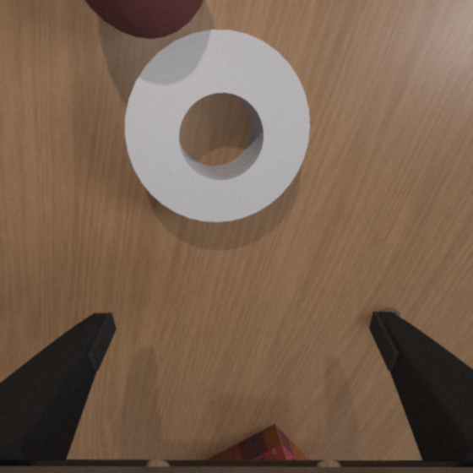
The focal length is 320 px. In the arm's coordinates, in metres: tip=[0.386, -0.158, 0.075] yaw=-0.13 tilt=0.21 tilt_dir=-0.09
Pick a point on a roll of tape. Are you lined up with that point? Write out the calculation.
Roll of tape: at (197, 78)
Going straight down, the gripper lands at: (219, 246)
Offset right in the picture ≈ -0.007 m
Offset up in the picture ≈ 0.079 m
Picture right, in the arm's axes = (cos(yaw), sin(yaw)) = (cos(-0.13), sin(-0.13)) = (0.992, -0.130)
Picture up, in the arm's axes = (-sin(yaw), cos(yaw)) = (0.130, 0.992)
Move = offset right * picture right + offset up * picture up = -0.007 * (0.992, -0.130) + 0.079 * (0.130, 0.992) = (0.003, 0.079) m
Target = tip + move = (0.386, -0.158) + (0.003, 0.079) = (0.389, -0.079) m
Length of the move = sqrt(0.003^2 + 0.079^2) = 0.079 m
Lined up (within 0.02 m)? 0.079 >= 0.02, so no
